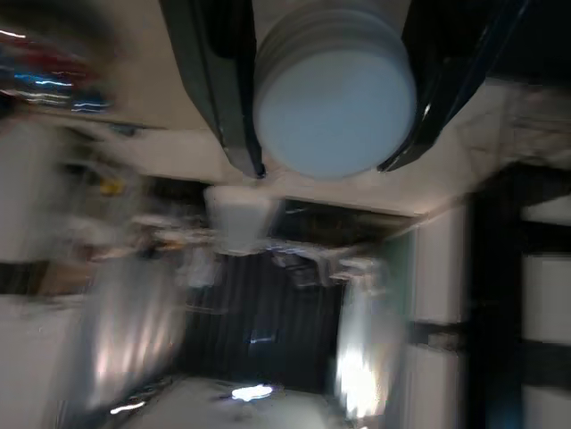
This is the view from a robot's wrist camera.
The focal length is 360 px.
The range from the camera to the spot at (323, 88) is 7 centimetres.
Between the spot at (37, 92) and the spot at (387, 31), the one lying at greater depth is the spot at (37, 92).
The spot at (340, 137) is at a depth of 8 centimetres.
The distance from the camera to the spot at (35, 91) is 48 centimetres.
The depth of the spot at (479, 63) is 6 centimetres.
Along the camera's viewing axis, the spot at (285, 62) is 7 centimetres out.
